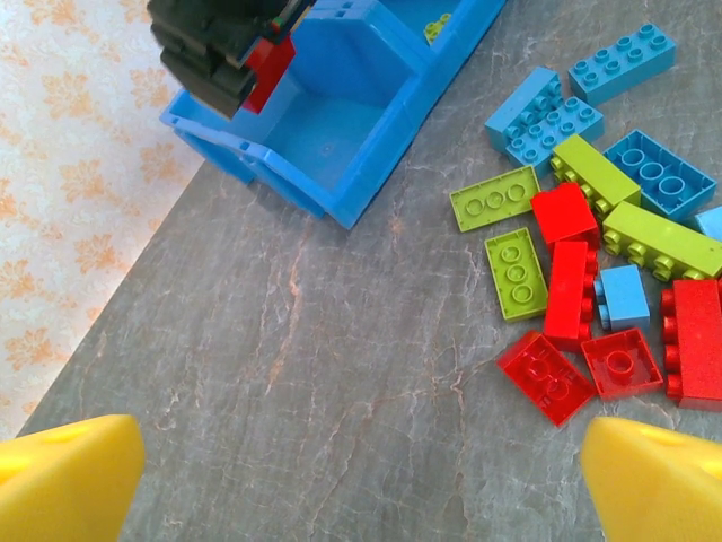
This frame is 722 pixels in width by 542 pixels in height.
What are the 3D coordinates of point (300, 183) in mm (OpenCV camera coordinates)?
(-44, -70, 352)

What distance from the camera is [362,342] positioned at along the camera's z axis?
359 mm

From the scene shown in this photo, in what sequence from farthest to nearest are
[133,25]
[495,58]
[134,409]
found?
[133,25] > [134,409] > [495,58]

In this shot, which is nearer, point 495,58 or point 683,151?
point 683,151

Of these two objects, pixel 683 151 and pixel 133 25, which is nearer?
pixel 683 151

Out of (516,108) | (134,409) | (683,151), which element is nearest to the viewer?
(683,151)

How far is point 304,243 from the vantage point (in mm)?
441

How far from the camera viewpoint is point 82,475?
7.5cm

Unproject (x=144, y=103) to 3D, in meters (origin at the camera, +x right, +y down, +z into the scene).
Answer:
(-0.267, -0.214, 0.558)

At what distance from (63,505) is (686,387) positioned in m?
0.260

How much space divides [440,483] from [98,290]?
50.9cm

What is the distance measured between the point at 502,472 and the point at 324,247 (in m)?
0.244

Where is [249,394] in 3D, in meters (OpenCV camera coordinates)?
(-0.094, 0.109, 0.394)

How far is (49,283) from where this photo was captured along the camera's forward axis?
0.543 meters

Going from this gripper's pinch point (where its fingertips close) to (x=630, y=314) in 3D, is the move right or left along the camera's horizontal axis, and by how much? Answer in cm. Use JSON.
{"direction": "right", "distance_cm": 15.1}

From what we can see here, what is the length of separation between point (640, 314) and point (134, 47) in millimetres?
592

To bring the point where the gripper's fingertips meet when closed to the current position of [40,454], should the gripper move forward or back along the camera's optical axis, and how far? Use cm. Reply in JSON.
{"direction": "back", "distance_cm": 2.1}

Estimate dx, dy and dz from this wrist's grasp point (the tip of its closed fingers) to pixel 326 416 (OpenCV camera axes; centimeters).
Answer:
(-2.4, 7.8, 25.3)

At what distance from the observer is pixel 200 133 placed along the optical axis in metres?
0.409

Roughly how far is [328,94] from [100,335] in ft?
1.338

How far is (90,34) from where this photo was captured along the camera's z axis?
0.498 metres

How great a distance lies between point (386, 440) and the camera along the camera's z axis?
315 millimetres

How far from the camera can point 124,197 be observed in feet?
1.884

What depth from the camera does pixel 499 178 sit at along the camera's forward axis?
340 mm

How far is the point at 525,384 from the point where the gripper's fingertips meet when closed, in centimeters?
20.2

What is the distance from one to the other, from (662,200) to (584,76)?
0.401ft

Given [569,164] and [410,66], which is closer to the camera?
[569,164]
